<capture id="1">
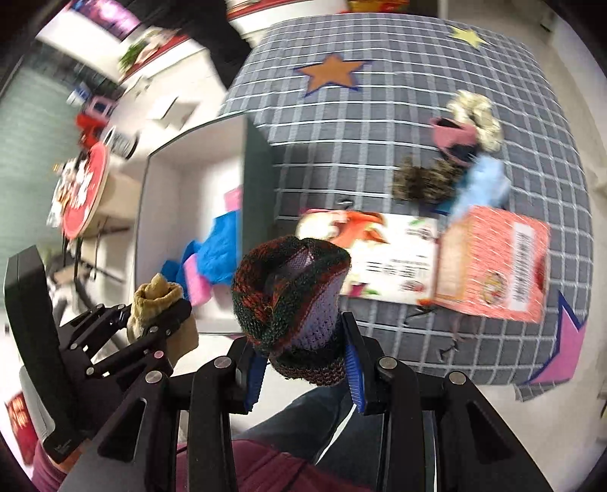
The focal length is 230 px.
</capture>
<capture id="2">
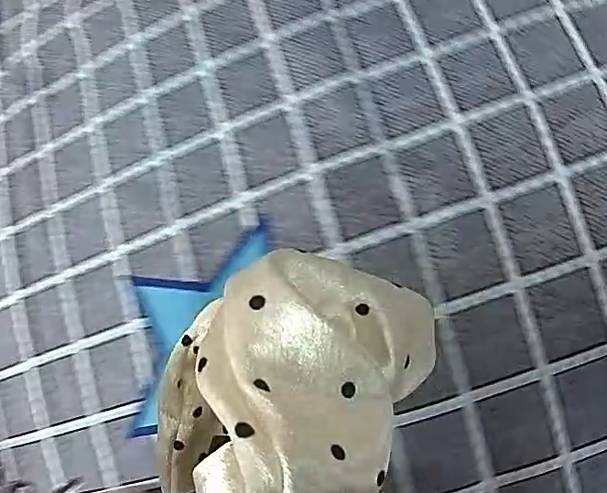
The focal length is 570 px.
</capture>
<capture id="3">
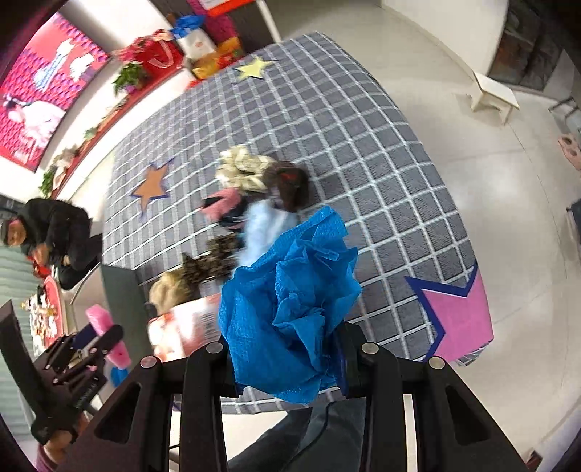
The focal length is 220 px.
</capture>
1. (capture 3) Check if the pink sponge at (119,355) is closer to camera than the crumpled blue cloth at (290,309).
No.
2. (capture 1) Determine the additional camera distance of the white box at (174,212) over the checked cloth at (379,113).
7.6 centimetres.
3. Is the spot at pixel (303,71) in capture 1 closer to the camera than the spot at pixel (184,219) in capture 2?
No.
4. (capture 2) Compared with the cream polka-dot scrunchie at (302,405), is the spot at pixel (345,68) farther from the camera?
Yes.
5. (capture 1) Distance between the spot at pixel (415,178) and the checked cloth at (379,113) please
15.4 centimetres.
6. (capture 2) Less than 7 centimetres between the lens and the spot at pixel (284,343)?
No.
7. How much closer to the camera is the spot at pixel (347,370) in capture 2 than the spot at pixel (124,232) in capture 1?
123.3 centimetres.
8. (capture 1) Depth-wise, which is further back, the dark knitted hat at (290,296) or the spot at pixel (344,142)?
The spot at pixel (344,142).
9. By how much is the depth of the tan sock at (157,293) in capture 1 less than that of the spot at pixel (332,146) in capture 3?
17.2 centimetres.
